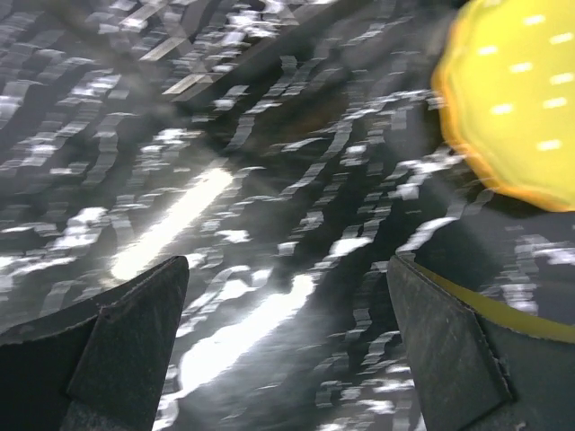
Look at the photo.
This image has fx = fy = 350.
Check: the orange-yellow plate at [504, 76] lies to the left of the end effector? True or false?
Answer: false
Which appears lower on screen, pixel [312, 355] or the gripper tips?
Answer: pixel [312, 355]
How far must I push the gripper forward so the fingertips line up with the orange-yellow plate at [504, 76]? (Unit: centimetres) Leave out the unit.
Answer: 17.8
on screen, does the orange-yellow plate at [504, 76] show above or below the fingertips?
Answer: above
